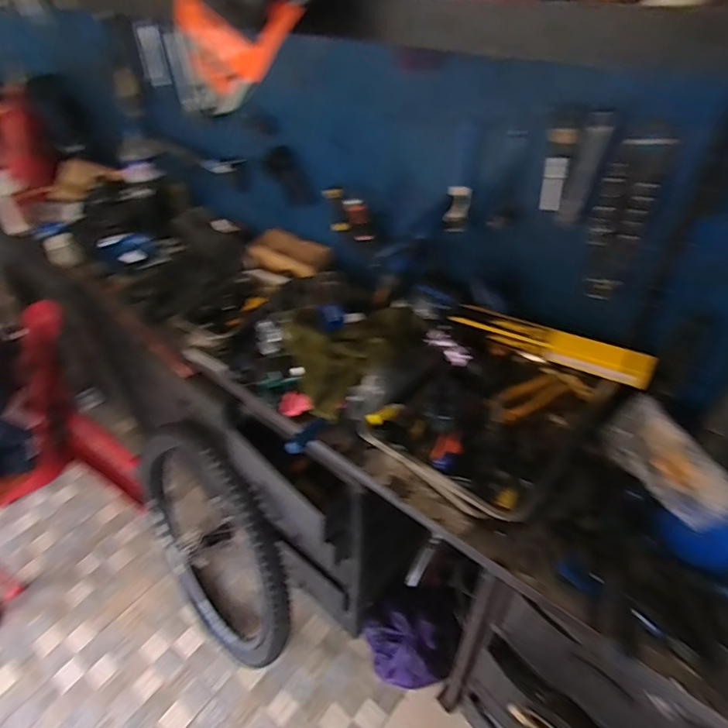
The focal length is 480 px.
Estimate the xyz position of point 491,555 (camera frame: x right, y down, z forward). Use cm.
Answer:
(19.1, 28.7, 71.5)

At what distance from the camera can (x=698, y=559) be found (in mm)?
662

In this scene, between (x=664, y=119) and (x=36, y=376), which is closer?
(x=664, y=119)

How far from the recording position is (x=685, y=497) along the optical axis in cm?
68.9

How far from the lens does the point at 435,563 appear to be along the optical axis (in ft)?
4.656

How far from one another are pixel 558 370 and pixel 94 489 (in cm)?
172.7

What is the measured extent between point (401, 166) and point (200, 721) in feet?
4.815

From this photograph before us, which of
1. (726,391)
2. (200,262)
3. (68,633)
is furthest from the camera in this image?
(68,633)

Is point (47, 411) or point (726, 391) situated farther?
point (47, 411)

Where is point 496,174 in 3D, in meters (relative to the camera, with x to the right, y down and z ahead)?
(0.226, -0.324, 0.817)

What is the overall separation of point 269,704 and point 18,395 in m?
1.051

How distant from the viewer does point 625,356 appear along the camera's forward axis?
2.603 ft

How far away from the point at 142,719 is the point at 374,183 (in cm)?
148.8

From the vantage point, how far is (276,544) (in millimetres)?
1075

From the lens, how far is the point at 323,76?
0.866 metres

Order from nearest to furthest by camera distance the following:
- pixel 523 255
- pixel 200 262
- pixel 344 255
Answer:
pixel 523 255 < pixel 344 255 < pixel 200 262

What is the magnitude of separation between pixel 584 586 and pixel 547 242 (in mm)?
534

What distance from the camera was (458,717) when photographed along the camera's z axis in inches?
48.74

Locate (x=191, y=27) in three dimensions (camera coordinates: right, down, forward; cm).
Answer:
(-23.2, -45.3, 64.3)

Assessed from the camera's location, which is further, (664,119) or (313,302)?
(313,302)

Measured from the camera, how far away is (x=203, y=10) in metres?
0.617

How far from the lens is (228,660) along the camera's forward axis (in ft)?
4.424

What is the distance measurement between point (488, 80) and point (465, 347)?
43.4 cm
